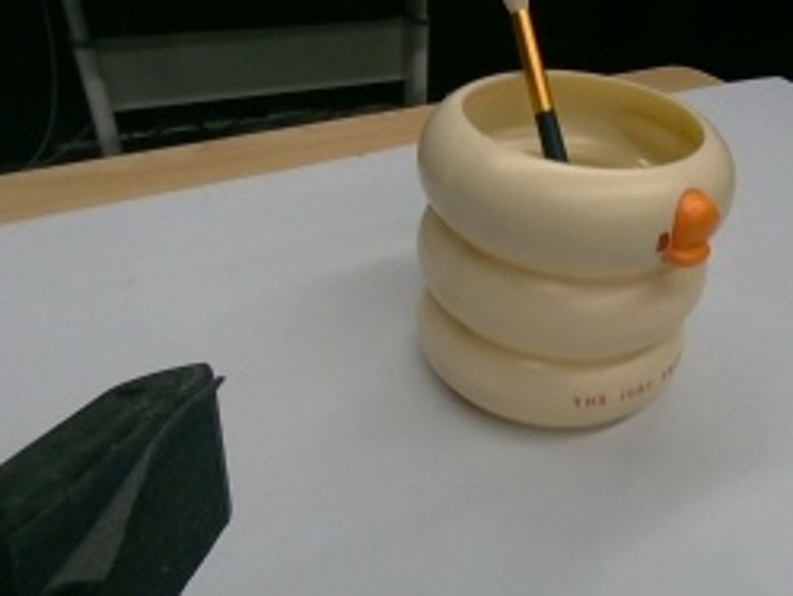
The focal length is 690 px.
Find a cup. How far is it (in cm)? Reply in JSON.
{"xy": [562, 243], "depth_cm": 19.3}
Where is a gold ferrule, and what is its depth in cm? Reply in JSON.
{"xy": [539, 94], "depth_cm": 22.3}
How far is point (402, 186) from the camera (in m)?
0.38
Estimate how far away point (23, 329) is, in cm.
26.5
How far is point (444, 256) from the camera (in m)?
0.22
